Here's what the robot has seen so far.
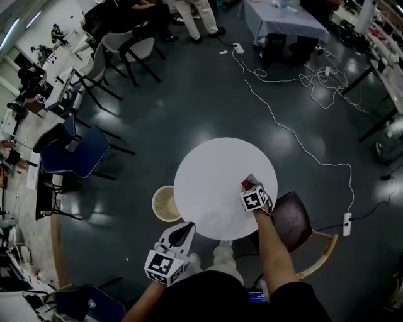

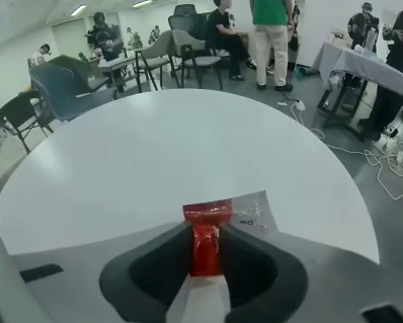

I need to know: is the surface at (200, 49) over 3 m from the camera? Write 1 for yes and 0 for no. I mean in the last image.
0
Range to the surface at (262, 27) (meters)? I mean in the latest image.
Approx. 1.43 m.
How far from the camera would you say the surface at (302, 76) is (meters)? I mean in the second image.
Approx. 2.57 m.
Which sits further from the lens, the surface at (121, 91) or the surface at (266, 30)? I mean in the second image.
The surface at (121, 91).
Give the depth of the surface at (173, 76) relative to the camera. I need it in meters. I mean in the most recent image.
Approx. 2.64 m.
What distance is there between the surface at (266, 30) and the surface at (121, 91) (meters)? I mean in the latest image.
Approx. 2.50 m.
